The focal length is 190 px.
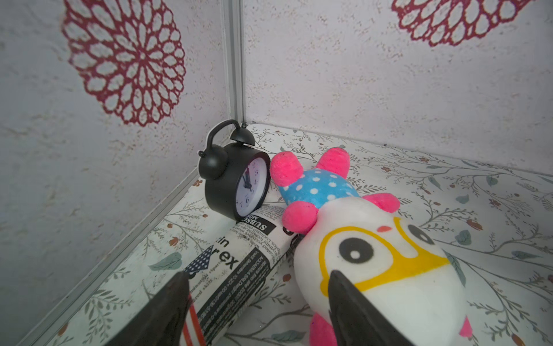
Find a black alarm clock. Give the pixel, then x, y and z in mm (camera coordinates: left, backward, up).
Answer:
(236,182), at (29, -210, -11)

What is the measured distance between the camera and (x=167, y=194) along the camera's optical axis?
34.1cm

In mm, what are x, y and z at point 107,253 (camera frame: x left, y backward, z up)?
(212, -264, -105)

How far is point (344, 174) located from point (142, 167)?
289 mm

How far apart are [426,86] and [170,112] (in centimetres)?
47.4

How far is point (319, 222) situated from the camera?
0.584 ft

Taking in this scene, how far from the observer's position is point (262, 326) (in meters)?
0.168

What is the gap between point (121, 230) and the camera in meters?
0.278

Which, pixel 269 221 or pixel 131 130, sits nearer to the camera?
pixel 269 221

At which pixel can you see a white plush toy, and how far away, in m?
[373,263], 0.131 m

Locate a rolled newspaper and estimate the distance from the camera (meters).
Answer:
[236,263], 0.174 meters

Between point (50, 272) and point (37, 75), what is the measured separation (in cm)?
19.1

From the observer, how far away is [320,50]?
1.344 ft

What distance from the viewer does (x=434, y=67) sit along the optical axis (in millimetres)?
355

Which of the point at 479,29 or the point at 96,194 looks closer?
the point at 96,194

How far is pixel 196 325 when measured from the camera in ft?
0.473

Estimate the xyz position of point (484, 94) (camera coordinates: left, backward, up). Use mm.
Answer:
(-397, -346, 129)

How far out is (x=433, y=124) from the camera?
393 millimetres

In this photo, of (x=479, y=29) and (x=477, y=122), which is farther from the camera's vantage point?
(x=477, y=122)

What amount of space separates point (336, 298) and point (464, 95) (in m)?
0.475
